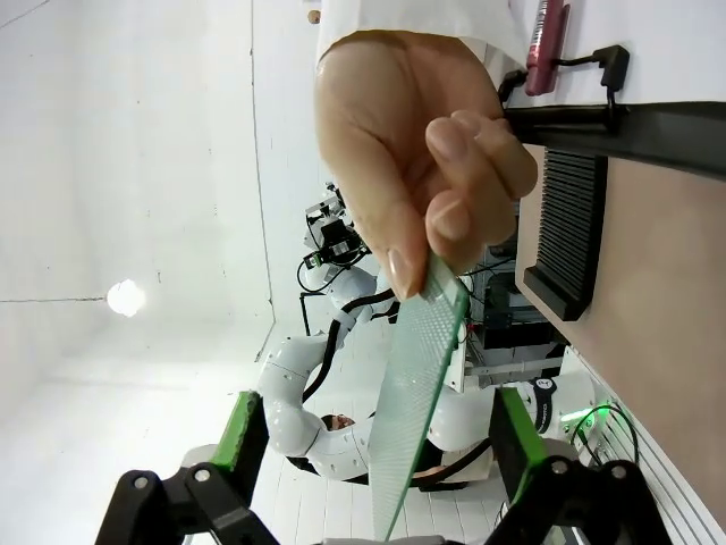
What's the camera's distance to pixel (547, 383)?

81.1 cm

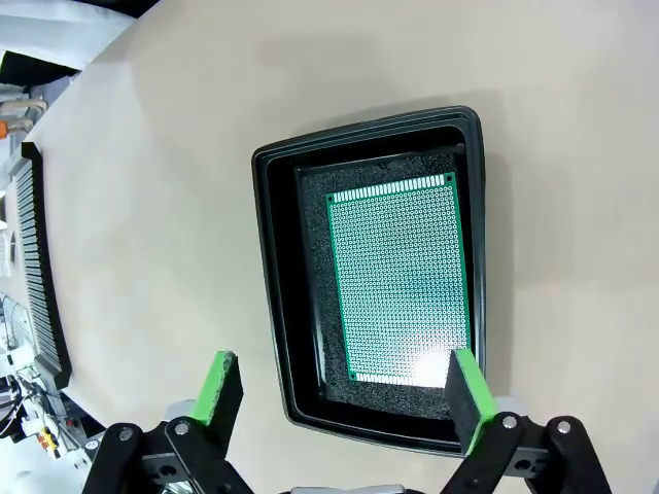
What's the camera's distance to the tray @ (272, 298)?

23.5 cm

